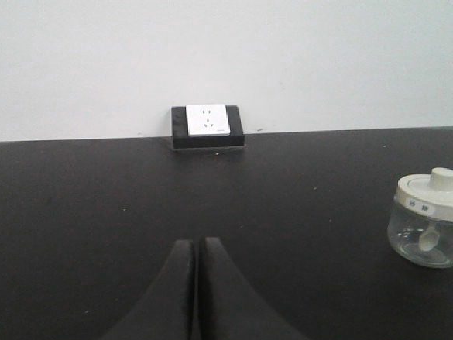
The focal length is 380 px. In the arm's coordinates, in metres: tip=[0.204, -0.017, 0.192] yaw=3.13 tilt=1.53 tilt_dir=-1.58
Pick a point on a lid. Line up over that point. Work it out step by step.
Lid: at (426, 194)
Spot straight below the gripper: below the image
Offset right in the image ≈ 0.236 m
Offset up in the image ≈ 0.251 m
Image right, in the arm's axes = (cos(yaw), sin(yaw)) = (cos(3.13), sin(3.13)) = (-1.000, 0.012)
Image up, in the arm's axes = (-sin(yaw), cos(yaw)) = (-0.012, -1.000)
Move = offset right × image right + offset up × image up = 0.236 × (-1.000, 0.012) + 0.251 × (-0.012, -1.000) = (-0.239, -0.248) m
Target = tip + move = (0.204, -0.017) + (-0.239, -0.248) = (-0.035, -0.265) m
Length of the move = √((-0.239)² + (-0.248)²) = 0.344 m
Already lined up (within 0.02 m)? 0.344 ≥ 0.02, so no
